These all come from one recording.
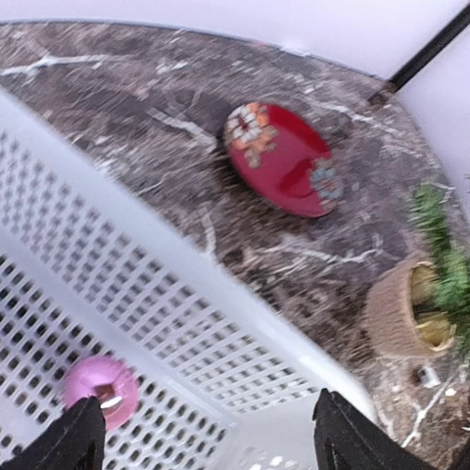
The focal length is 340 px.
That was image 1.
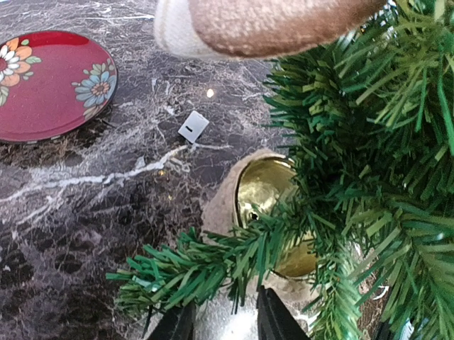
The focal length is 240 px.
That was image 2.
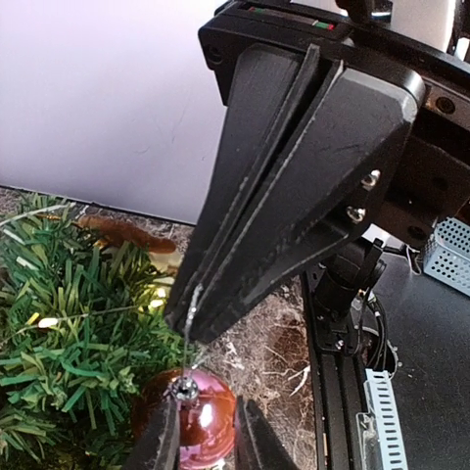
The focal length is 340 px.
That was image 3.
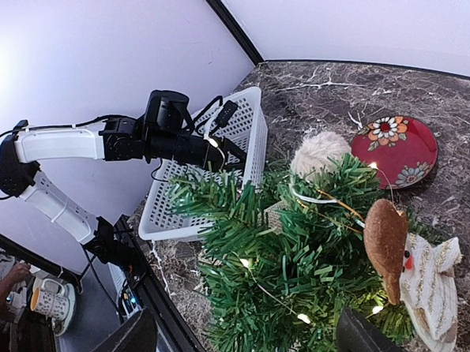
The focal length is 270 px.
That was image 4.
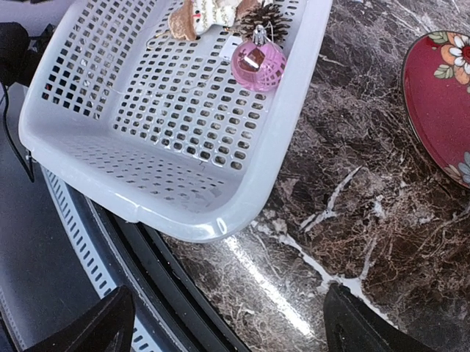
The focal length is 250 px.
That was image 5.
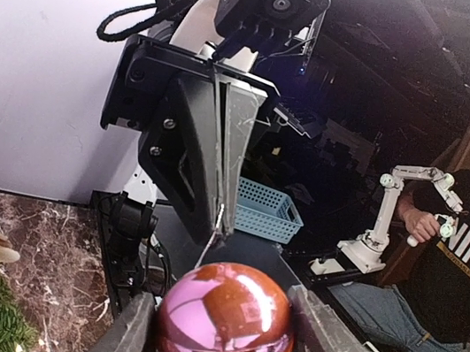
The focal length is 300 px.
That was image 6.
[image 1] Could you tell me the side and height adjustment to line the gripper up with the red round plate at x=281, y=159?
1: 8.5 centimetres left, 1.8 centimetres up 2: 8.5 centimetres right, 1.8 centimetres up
2: 8.5 centimetres right, 1.8 centimetres up
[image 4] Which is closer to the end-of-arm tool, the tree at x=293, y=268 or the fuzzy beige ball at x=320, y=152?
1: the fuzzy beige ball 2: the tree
2: the tree
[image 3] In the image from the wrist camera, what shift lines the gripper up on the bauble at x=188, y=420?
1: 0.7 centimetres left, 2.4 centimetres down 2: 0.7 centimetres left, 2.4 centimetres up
1: 0.7 centimetres left, 2.4 centimetres down
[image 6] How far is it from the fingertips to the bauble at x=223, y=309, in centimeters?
1.8 centimetres.
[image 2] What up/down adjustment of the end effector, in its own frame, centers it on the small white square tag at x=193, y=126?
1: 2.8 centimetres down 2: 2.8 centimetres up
2: 2.8 centimetres up
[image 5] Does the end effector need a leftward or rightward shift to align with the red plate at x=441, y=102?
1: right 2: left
1: right
